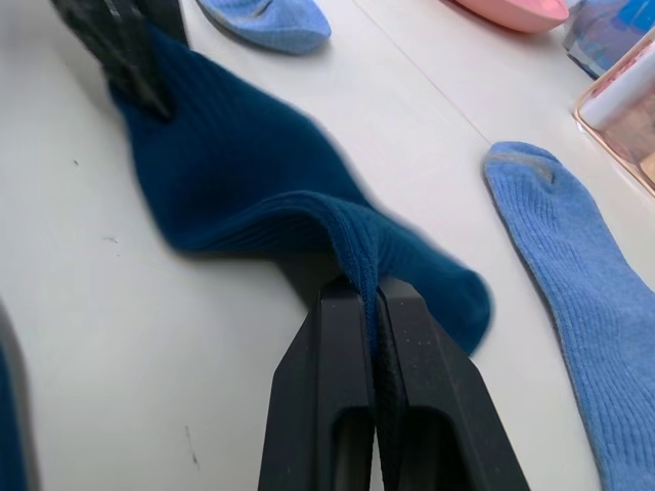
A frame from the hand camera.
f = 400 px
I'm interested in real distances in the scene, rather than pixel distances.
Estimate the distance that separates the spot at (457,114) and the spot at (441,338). About 8.7 inches.
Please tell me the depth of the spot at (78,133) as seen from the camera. About 5.4 inches.
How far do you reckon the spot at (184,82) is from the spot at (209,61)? About 0.4 inches.
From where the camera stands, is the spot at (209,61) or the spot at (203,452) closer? The spot at (203,452).
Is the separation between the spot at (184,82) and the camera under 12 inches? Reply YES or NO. YES.
